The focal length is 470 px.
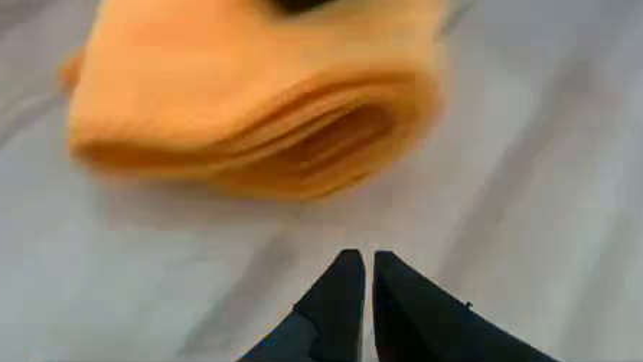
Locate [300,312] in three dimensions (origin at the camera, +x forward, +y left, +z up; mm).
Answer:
(73, 3, -21)

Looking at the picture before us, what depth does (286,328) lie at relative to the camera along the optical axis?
2.69 inches

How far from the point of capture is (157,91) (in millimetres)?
116

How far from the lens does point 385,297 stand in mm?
85

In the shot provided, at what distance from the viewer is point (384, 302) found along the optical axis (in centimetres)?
8.5

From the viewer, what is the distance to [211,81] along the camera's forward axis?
0.117m

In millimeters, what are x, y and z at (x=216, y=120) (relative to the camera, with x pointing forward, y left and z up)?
(114, 25, 15)

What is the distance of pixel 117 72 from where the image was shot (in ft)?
0.388

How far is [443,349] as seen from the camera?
6.2 cm

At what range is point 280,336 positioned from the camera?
66 millimetres

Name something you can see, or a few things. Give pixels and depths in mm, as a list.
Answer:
- microfiber cloth [258,82]: 118 mm
